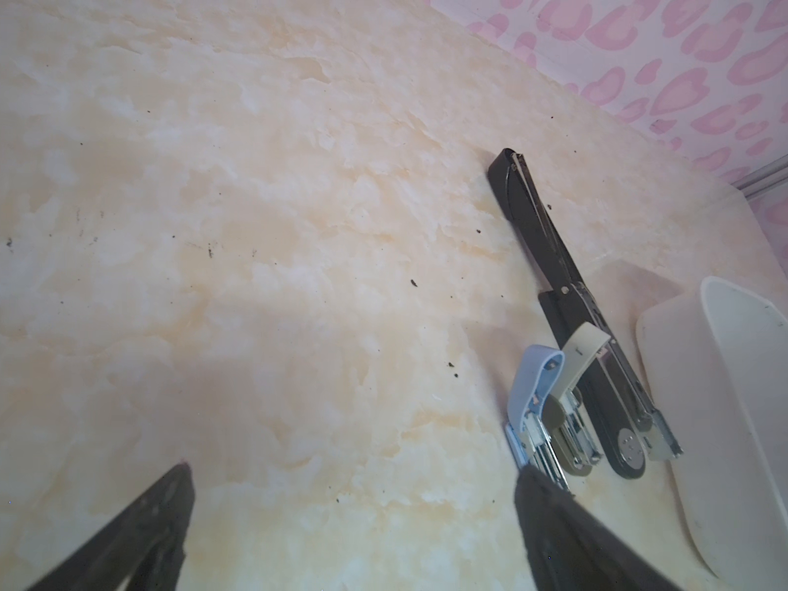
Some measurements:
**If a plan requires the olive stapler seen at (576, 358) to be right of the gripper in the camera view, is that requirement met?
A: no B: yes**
B: yes

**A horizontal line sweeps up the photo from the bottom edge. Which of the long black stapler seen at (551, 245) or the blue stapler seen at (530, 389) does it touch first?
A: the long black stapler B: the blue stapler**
B: the blue stapler

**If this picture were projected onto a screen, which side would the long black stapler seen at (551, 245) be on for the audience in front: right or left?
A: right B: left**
A: right

